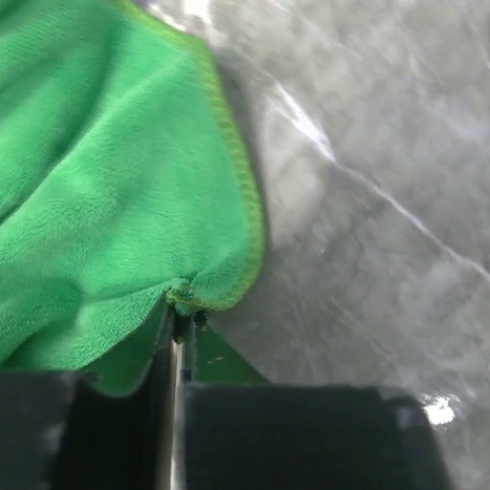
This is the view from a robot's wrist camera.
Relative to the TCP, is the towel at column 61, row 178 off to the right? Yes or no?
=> No.
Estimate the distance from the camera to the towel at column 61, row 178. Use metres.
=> Roughly 0.148 m.
